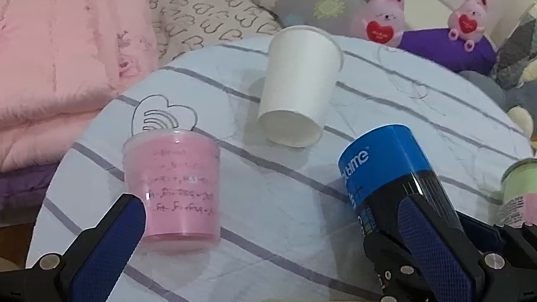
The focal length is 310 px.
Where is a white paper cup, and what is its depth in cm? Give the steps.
Position in the image: (305, 58)
Edges: (285, 144), (313, 27)
Span in pixels = sqrt((313 - 285)^2 + (144 - 27)^2) = 120 px
Actual span: about 10.4 cm
Depth = focal length * actual span / span in pixels = 310 * 10.4 / 120 = 26.9 cm
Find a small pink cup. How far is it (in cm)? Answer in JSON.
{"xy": [170, 168], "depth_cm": 16.8}
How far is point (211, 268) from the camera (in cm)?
18.0
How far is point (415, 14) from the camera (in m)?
1.038
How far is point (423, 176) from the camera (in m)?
0.178
